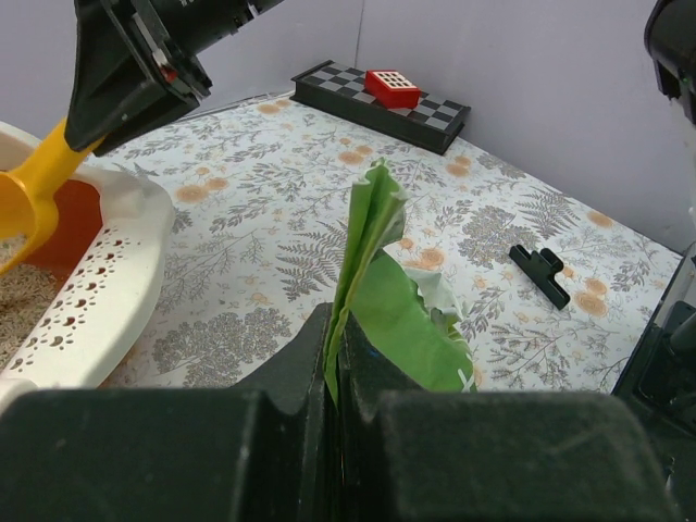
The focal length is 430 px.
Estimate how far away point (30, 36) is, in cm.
52.5
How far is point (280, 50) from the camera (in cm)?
81.4
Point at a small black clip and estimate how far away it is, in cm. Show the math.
Pixel: (539, 266)
Opposite edges: (533, 281), (558, 258)
Size in the image = √((558 - 533)² + (281 - 258)²) = 34 px
True size ≈ 4.1 cm
Distance from the camera = focal length × true size / size in the image = 430 × 4.1 / 34 = 51.9 cm
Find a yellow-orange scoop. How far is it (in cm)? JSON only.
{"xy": [29, 185], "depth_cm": 30.3}
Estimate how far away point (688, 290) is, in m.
0.58
